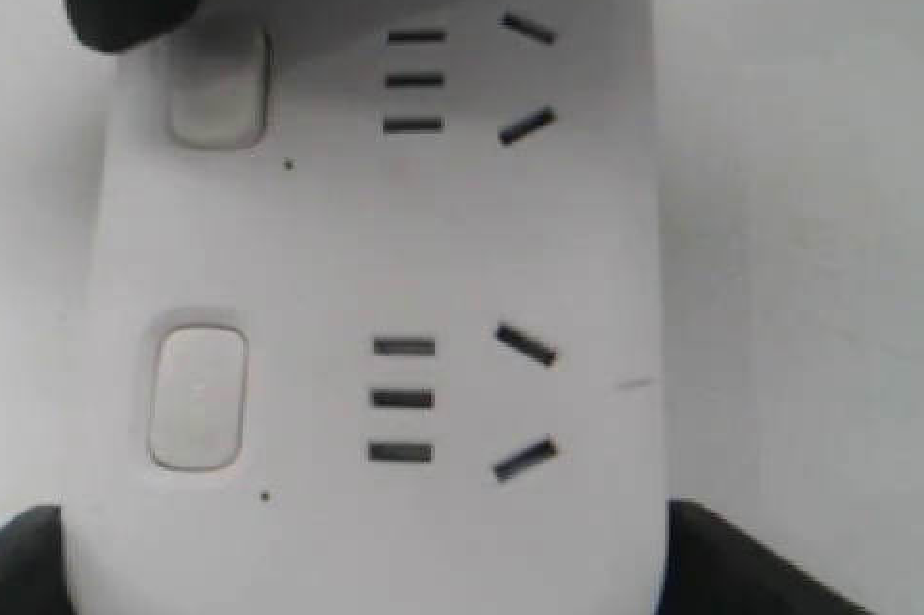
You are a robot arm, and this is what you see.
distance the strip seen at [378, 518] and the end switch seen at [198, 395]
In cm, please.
2.7
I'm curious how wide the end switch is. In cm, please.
1.1
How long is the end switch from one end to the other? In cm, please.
1.8
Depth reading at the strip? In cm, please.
10.8
